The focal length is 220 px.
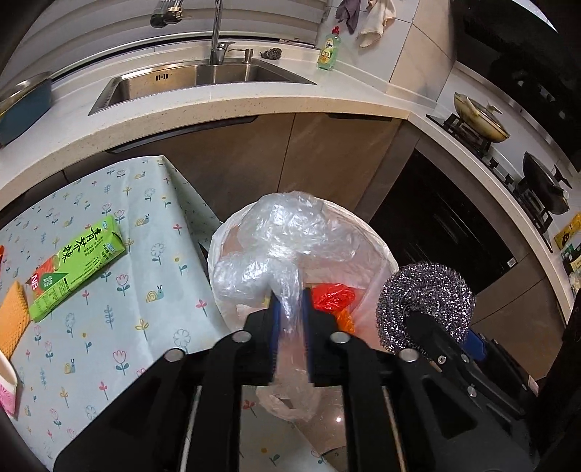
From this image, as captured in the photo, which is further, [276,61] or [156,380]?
[276,61]

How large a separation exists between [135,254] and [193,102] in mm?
271

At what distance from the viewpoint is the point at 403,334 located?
12.0 cm

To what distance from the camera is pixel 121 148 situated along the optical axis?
10.98 inches

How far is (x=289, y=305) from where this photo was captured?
0.324 feet

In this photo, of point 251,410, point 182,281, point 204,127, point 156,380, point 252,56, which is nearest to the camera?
point 156,380

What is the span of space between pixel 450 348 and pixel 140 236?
0.293 m

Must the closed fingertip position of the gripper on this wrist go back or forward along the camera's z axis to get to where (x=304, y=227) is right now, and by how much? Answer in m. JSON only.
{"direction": "back", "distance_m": 0.020}

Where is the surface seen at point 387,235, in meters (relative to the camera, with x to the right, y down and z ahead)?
(0.459, 0.001, 1.000)

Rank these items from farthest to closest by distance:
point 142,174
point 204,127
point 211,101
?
1. point 204,127
2. point 211,101
3. point 142,174

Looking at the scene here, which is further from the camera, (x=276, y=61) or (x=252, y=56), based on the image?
(x=276, y=61)

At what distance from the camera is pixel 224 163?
46.7 cm

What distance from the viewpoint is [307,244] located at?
0.112m

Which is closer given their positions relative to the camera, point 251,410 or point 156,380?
point 156,380

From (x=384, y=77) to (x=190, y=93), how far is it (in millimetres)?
757

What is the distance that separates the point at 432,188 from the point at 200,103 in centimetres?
80.6

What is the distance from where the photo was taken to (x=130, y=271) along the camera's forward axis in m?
0.185

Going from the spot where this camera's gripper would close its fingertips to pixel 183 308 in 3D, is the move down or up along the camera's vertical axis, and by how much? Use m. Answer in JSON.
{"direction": "down", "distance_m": 0.031}

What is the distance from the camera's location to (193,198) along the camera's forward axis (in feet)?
1.396

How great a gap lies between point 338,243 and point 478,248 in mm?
839

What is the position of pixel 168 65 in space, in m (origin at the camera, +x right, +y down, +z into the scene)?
(-0.446, -0.620, 0.542)

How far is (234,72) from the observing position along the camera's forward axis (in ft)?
2.110

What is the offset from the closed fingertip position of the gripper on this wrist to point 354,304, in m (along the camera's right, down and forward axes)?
(0.106, 0.079, 0.218)

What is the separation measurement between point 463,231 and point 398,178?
34.9 centimetres

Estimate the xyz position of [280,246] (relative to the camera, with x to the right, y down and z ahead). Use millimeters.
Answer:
(-5, 5, 111)

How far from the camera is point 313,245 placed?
0.113 m

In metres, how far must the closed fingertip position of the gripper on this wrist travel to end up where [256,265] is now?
0.033
